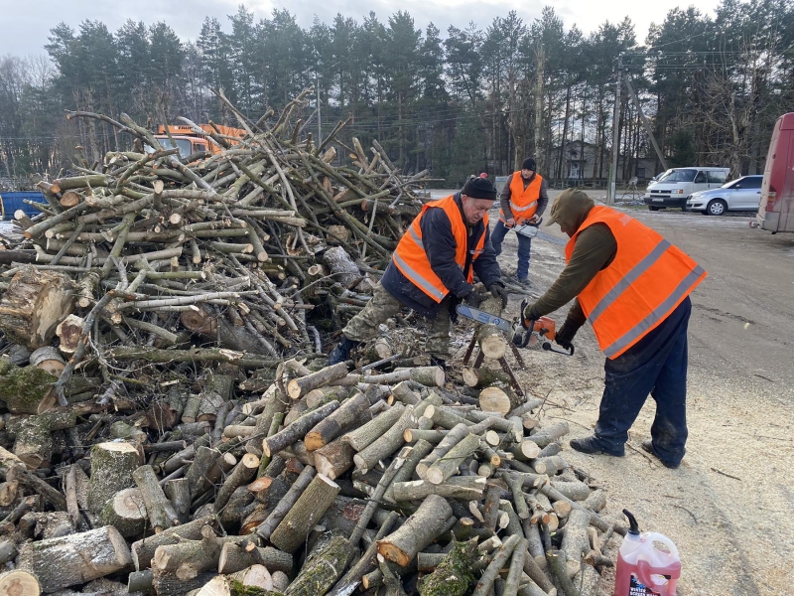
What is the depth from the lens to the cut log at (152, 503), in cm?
285.0
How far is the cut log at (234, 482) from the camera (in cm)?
286.5
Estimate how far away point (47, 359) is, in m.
3.932
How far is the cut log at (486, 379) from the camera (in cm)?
403.1
